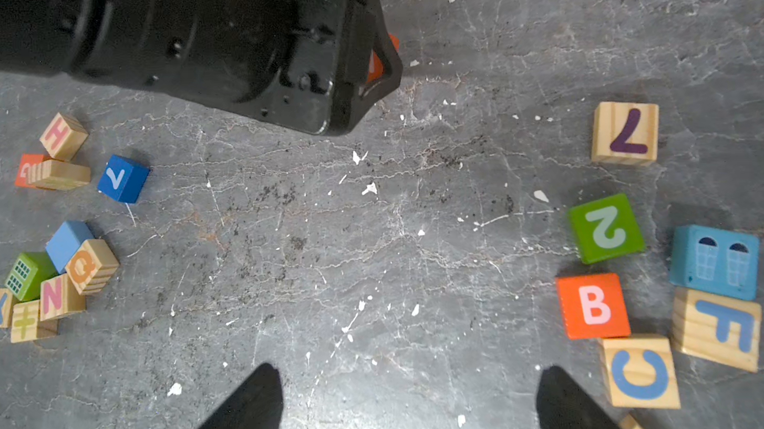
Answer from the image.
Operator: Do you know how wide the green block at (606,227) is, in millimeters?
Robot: I'd put it at 31 mm.
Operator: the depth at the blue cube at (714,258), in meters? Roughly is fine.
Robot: Close to 0.17 m.
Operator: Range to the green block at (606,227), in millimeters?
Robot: Depth: 189 mm.
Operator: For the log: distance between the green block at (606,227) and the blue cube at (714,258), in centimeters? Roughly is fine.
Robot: Just about 5 cm.
